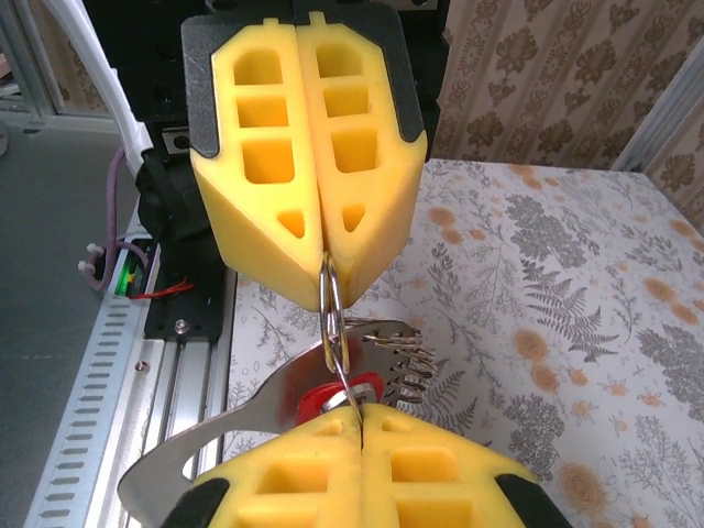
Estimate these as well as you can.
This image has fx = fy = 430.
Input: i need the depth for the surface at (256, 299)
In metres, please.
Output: Somewhere near 0.462 metres.
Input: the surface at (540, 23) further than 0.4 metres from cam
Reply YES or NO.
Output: YES
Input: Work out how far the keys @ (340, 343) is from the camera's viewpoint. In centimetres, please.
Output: Roughly 9.0 centimetres.
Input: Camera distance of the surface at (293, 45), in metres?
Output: Depth: 0.098 metres.
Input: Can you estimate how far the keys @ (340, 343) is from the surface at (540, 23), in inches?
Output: Just about 28.5 inches.
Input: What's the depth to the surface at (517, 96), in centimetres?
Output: It's roughly 72.3 centimetres from the lens.
